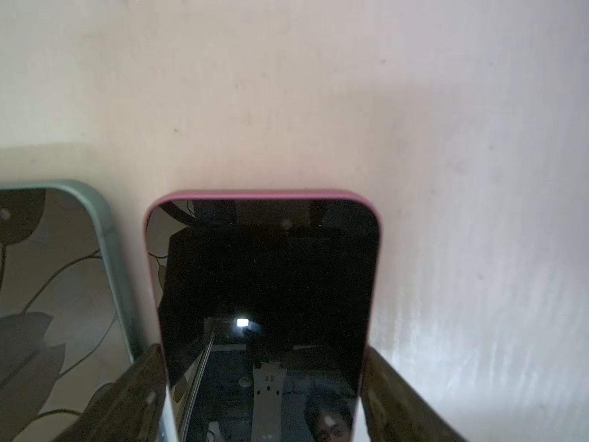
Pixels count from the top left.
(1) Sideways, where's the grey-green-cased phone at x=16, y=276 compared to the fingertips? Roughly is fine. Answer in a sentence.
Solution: The lateral move that lines the hand up with the grey-green-cased phone at x=16, y=276 is 8 cm left.
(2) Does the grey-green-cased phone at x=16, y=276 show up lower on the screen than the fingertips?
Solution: No.
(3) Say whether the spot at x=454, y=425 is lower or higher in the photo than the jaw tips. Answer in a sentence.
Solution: The spot at x=454, y=425 is lower in the photo.
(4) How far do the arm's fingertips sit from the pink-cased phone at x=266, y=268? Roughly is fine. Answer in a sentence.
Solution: Measured at the fingertips, my distance to the pink-cased phone at x=266, y=268 is 4 cm.
